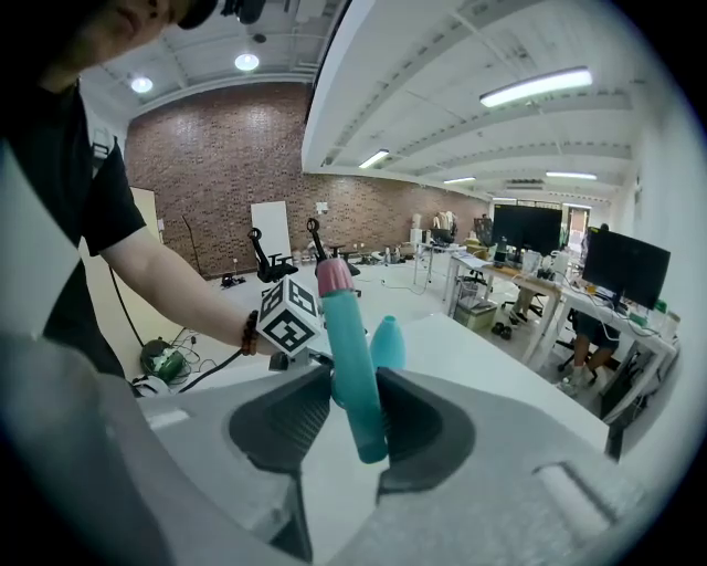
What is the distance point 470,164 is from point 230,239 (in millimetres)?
6209

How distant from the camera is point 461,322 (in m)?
1.60

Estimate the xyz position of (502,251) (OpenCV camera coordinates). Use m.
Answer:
(1.133, -0.256, 1.036)

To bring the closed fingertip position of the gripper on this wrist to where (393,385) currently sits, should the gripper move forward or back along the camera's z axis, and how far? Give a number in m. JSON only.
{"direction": "back", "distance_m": 0.024}

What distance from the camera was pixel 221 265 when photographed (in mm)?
3513

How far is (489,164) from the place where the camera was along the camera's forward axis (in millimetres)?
3050

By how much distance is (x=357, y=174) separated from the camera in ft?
13.24

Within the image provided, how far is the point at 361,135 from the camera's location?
259.3 cm

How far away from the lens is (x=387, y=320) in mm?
288

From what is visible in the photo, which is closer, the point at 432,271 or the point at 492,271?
the point at 492,271

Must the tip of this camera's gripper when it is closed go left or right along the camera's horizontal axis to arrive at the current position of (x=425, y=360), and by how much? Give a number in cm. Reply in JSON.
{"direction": "right", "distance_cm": 17.4}

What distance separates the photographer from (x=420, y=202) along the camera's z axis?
505.0 centimetres

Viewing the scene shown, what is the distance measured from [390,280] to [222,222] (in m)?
4.09

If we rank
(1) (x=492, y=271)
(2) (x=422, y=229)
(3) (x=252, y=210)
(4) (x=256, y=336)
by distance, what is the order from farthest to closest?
(2) (x=422, y=229) → (3) (x=252, y=210) → (1) (x=492, y=271) → (4) (x=256, y=336)

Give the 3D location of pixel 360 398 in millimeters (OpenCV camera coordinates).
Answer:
(3, 62, 81)

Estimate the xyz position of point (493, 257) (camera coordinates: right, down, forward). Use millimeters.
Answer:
(1224, -245, 1230)

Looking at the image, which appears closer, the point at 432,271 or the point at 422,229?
the point at 432,271

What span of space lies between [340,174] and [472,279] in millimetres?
3918

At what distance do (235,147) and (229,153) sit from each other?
20.7 cm

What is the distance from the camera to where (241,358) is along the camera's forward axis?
52.18 inches

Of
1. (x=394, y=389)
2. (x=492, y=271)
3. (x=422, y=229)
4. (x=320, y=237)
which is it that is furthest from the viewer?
(x=422, y=229)

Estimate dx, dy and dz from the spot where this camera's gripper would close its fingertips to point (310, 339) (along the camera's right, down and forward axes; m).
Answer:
(-0.050, 0.018, 0.098)

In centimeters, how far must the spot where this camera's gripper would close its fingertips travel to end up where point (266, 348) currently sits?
19.2

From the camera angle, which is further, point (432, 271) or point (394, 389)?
point (432, 271)

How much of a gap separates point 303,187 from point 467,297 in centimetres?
419.4

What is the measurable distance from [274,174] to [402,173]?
3.67m

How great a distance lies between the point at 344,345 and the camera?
0.09 meters
